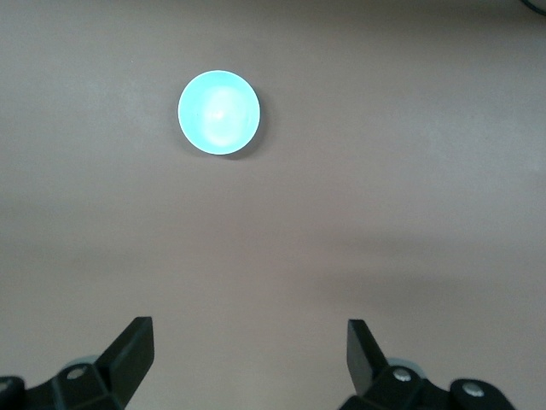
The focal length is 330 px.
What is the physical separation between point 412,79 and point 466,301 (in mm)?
390

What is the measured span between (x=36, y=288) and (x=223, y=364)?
34.8 centimetres

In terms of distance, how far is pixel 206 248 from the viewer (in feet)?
1.822

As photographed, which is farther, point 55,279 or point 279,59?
point 55,279

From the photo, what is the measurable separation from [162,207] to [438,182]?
45.8cm

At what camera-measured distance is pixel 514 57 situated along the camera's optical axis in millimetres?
519

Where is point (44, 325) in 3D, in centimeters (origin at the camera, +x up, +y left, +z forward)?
(-20.8, 40.2, 57.0)

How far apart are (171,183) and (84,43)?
0.822 ft

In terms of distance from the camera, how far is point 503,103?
529 mm

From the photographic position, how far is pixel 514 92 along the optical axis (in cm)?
52.7

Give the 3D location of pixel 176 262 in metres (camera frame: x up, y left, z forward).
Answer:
(-0.095, 0.168, 0.558)

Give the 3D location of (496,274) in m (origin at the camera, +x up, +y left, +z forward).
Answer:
(-0.119, -0.384, 0.568)

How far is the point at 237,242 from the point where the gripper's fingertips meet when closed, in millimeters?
394

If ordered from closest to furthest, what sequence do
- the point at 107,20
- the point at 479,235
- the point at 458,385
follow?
1. the point at 458,385
2. the point at 107,20
3. the point at 479,235

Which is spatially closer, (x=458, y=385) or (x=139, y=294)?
(x=458, y=385)

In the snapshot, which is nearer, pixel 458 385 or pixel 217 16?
pixel 458 385

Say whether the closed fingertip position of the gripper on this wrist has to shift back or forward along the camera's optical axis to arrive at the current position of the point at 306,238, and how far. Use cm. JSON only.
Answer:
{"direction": "forward", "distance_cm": 39.1}

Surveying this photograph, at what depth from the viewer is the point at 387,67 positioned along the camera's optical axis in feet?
1.702

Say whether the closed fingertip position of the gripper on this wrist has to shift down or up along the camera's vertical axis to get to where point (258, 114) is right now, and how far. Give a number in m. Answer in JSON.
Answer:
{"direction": "up", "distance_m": 0.198}

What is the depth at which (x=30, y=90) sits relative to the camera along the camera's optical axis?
1.695ft

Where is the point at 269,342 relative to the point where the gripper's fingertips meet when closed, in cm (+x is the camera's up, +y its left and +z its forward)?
(-18.1, 0.0, 41.6)

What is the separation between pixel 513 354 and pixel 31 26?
0.973 metres

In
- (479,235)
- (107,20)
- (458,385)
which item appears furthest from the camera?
(479,235)

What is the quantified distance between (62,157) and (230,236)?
30.1 cm

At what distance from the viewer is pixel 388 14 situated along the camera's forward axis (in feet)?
1.667

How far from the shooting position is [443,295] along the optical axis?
0.572 meters

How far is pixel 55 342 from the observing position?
575 millimetres
